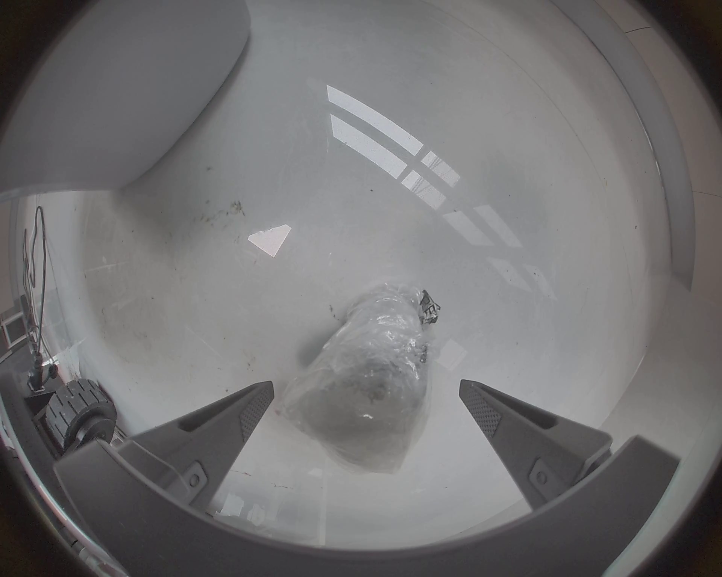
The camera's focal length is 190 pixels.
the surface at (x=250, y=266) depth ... 11.4 cm.
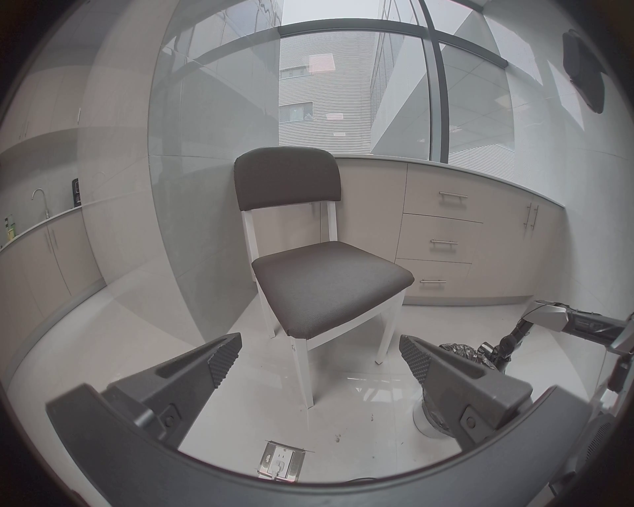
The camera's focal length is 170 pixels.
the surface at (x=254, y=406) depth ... 45.0 cm.
